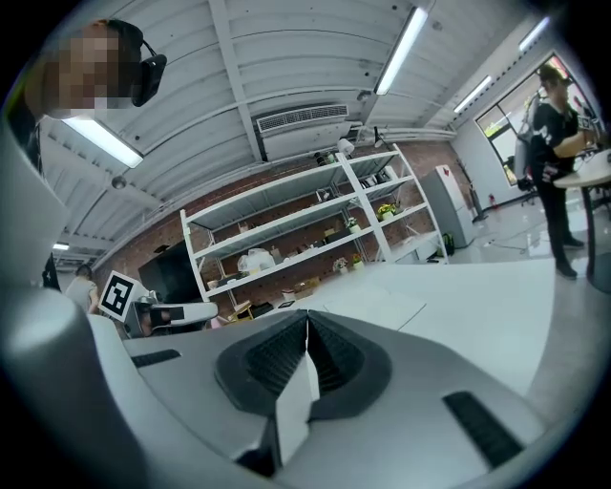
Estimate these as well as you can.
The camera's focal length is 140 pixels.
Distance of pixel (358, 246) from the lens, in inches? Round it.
Looks like 81 inches.
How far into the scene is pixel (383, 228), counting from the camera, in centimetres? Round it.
I'd say 222 centimetres.
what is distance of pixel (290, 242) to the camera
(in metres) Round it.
Pixel (290, 242) sits about 2.07 metres away.
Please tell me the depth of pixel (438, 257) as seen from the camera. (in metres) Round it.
It's about 2.04 metres away.
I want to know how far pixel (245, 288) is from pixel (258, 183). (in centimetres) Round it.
Roughly 163 centimetres.
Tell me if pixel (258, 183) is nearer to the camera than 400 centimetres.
yes
